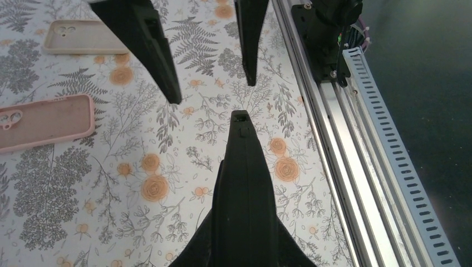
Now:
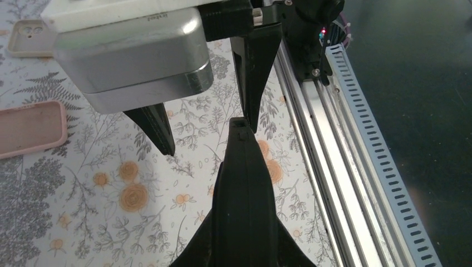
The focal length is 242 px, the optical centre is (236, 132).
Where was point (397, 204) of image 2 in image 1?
[416, 206]
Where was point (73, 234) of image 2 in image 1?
[98, 220]
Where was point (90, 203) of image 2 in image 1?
[114, 192]
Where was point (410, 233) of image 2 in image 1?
[429, 237]
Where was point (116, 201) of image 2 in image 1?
[138, 190]
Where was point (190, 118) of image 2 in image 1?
[210, 115]
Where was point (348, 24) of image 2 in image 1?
[367, 28]
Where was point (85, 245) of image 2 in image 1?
[109, 230]
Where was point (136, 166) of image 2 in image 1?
[158, 158]
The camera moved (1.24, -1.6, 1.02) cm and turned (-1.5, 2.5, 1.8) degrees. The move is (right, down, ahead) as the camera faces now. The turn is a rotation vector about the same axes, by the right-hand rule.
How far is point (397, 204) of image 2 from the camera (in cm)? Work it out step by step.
Same point in image 1: (416, 206)
Lens distortion: small
Corrected for the turn = (416, 206) rotated by (1.5, -2.5, -1.8) degrees = (401, 192)
Parallax in y = 192 - 204 = -12 px
Pixels from centre = 192 - 132 = 60 px
Depth = (focal length * move down - pixels from centre * move ahead) / parallax = (242 * (-1.6) - 60 * 1.02) / (-12) = (-387.2 - 61.2) / (-12) = -448.4 / (-12) = 37.4 cm
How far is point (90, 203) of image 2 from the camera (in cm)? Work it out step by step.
Same point in image 1: (114, 192)
Lens distortion: small
Corrected for the turn = (114, 192) rotated by (1.5, -2.5, -1.8) degrees = (103, 191)
Parallax in x = 103 - 90 = 13 px
Pixels from centre = 103 - 236 = -133 px
Depth = (focal length * move right - pixels from centre * move ahead) / parallax = (242 * 1.24 - (-133) * 1.02) / 13 = (300.08 - (-135.66)) / 13 = 435.74 / 13 = 33.5 cm
